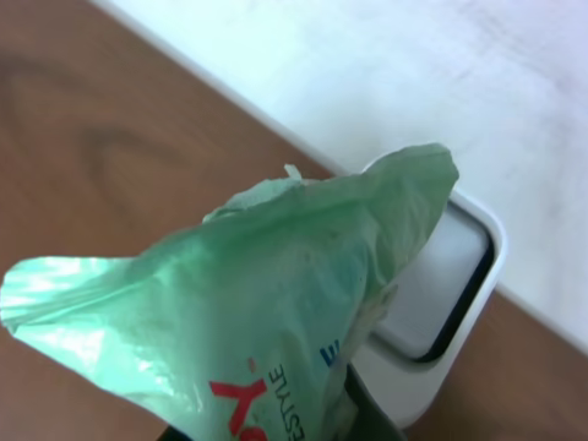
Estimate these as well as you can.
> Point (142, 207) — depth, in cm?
Roughly 24 centimetres from the viewpoint.
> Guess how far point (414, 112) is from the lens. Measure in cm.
Maybe 23 centimetres.
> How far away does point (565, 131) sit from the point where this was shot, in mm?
I'd estimate 199 millimetres.
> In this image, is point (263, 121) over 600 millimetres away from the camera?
no
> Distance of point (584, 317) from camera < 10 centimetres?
no
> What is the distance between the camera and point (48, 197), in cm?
Approximately 22 centimetres.
